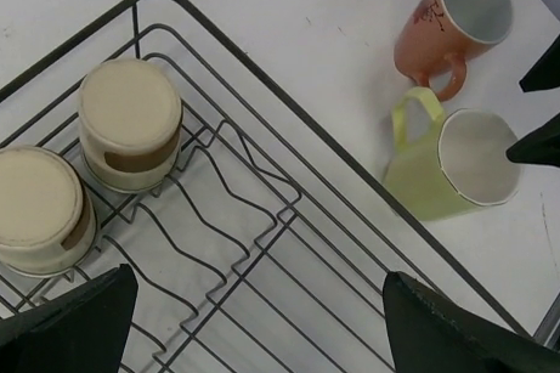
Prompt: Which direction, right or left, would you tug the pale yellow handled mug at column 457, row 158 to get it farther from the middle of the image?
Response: right

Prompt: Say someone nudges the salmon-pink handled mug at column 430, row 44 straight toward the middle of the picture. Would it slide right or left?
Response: left

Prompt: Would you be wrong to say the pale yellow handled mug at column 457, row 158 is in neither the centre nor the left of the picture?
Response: no

